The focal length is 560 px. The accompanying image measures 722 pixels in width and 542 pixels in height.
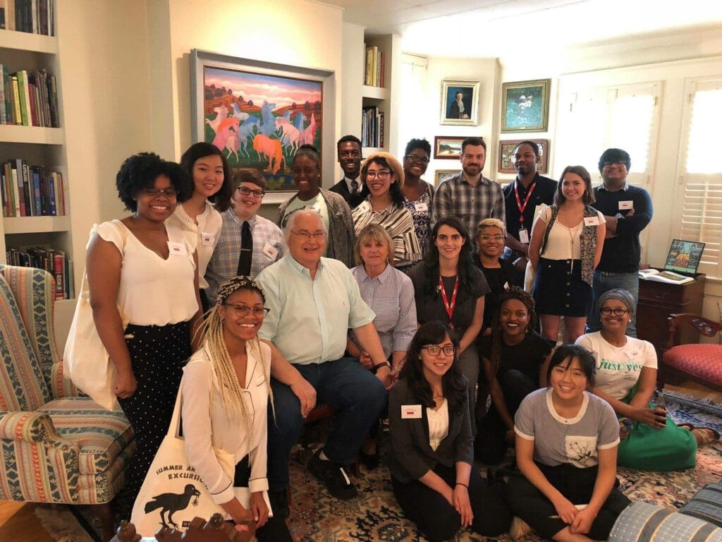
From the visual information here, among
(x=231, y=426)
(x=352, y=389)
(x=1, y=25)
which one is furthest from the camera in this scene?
(x=1, y=25)

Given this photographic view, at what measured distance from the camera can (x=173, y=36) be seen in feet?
11.7

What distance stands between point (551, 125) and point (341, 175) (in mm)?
2600

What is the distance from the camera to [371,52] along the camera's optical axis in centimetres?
512

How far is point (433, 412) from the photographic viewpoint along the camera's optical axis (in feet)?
8.16

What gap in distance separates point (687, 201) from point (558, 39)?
193cm

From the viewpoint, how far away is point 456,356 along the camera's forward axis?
8.74 feet

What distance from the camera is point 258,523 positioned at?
6.77 feet

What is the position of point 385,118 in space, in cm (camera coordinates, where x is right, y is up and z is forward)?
(23, 146, 535)

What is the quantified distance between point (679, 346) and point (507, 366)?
5.15ft

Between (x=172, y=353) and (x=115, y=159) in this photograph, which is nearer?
(x=172, y=353)

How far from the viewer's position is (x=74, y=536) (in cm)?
235

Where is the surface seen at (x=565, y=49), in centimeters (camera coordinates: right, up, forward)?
(209, 226, 570)

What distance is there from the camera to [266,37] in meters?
4.05

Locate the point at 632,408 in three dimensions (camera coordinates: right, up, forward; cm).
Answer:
(143, -72, 293)

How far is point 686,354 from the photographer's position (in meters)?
3.70

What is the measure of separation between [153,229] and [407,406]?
4.24ft

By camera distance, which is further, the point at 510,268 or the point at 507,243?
the point at 507,243

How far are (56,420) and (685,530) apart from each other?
2.46 m

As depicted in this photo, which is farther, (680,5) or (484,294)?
(680,5)

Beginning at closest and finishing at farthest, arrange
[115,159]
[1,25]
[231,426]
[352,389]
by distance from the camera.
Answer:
[231,426], [352,389], [1,25], [115,159]

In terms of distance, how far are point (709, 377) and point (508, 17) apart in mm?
3121

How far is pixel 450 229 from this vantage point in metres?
3.07
